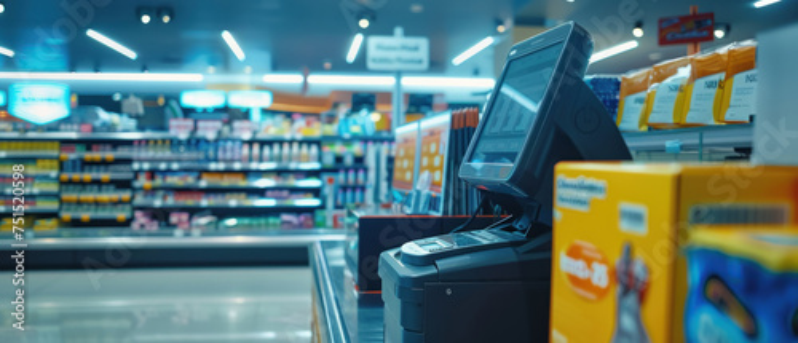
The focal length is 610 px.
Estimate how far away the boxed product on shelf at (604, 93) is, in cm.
185.5
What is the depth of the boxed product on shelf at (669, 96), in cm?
148.2
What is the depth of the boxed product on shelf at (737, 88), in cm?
125.6
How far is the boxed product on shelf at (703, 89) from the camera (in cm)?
134.6
